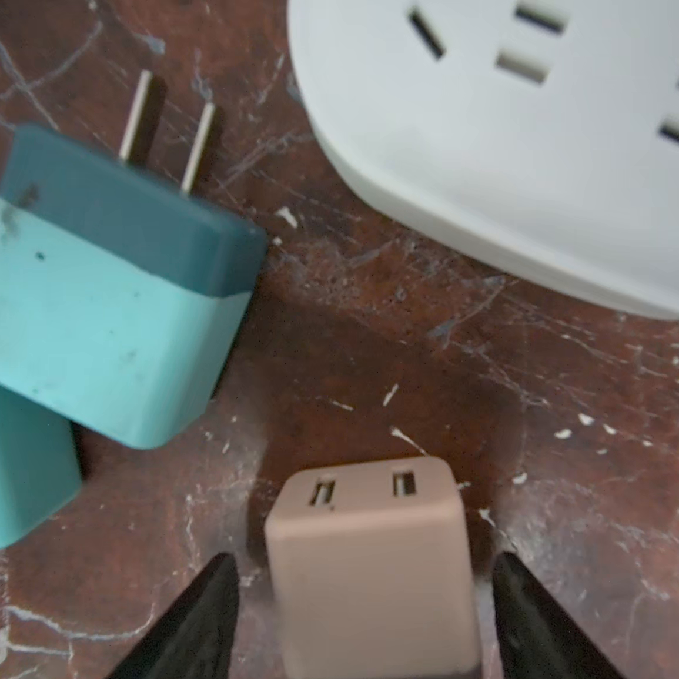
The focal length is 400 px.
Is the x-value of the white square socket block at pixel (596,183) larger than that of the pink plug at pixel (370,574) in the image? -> yes
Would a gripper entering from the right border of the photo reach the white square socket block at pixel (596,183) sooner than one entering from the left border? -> yes
